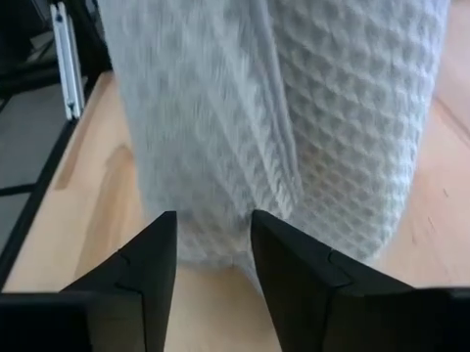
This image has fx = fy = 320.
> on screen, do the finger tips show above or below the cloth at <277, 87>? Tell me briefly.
The finger tips appear below the cloth at <277, 87> in the photo.
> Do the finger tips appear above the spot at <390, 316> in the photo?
Yes.
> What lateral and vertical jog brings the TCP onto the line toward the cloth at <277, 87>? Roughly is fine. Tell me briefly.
2 cm right and 5 cm up to line up with the cloth at <277, 87>.
